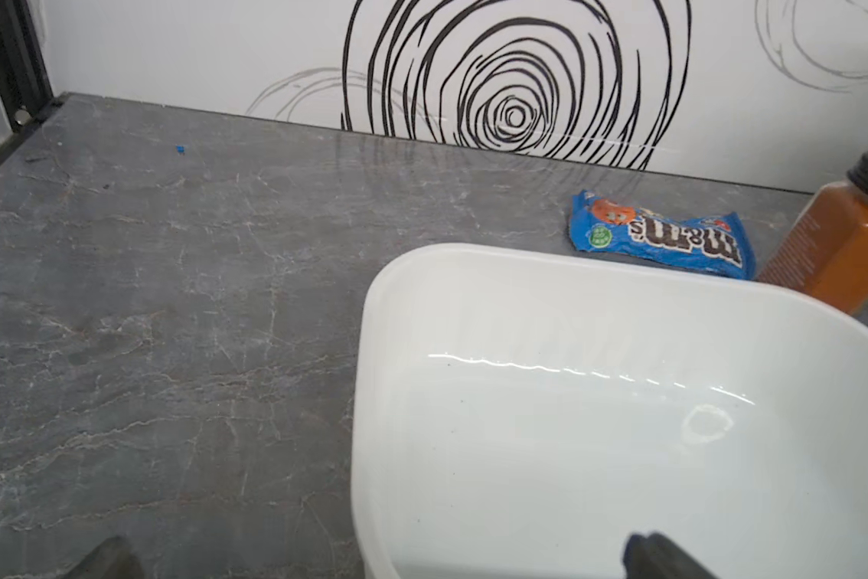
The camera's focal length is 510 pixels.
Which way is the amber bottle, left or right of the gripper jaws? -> right
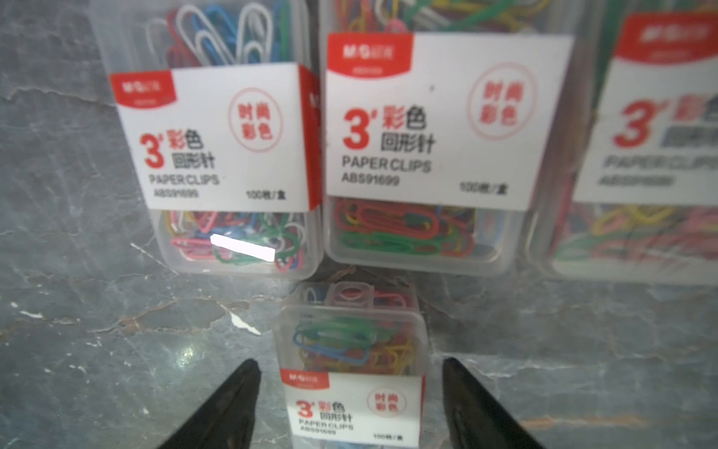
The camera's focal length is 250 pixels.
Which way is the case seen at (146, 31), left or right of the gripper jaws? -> left
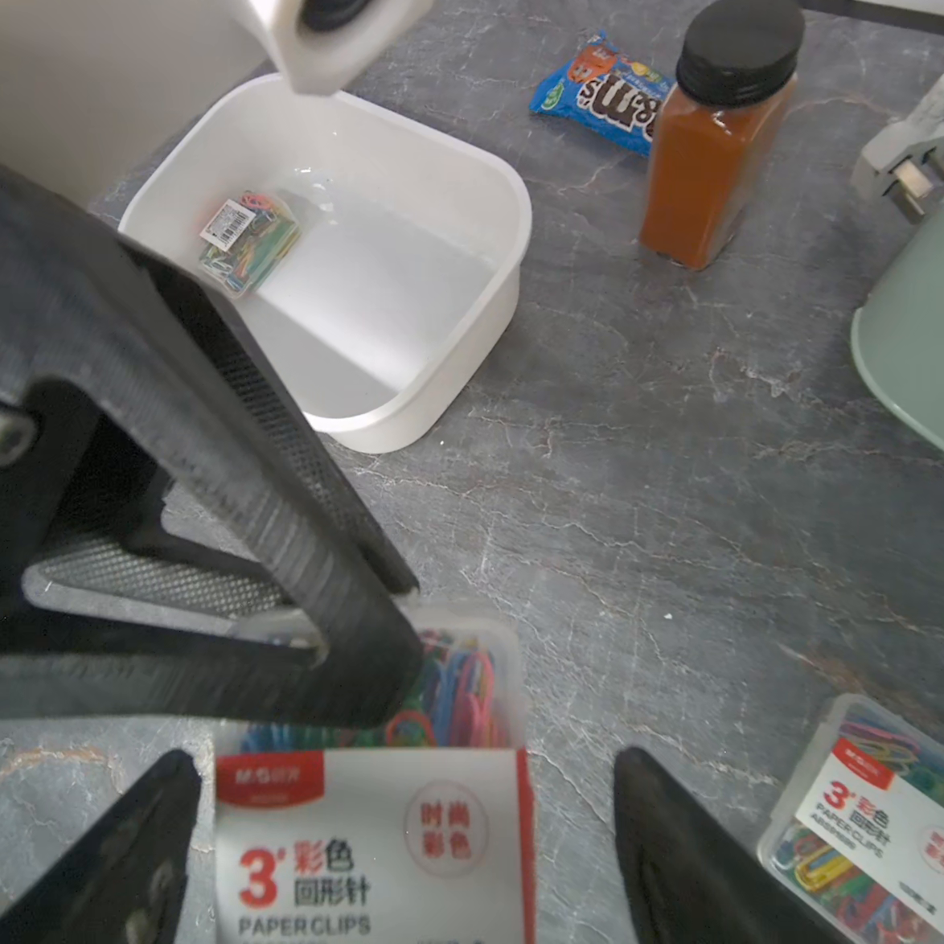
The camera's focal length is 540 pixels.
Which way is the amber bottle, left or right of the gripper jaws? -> right
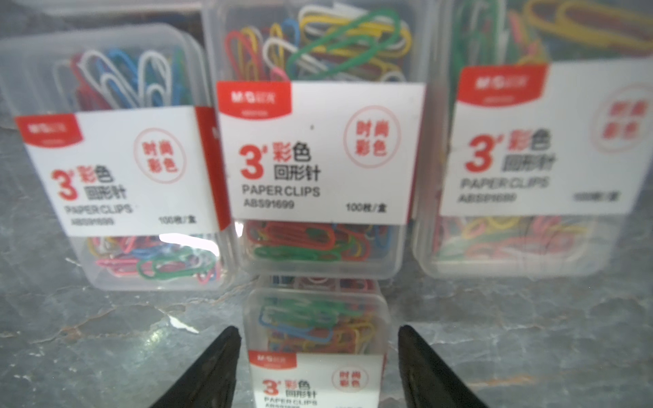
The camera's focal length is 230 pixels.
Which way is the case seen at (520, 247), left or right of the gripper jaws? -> right
